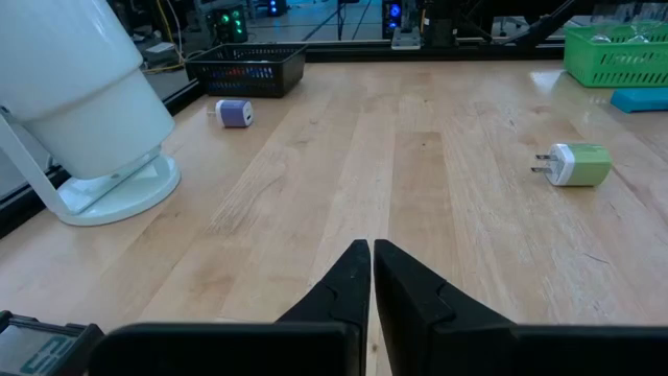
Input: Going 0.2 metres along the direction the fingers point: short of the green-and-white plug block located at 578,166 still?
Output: No
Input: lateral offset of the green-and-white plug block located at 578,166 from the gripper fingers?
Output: 0.172 metres right
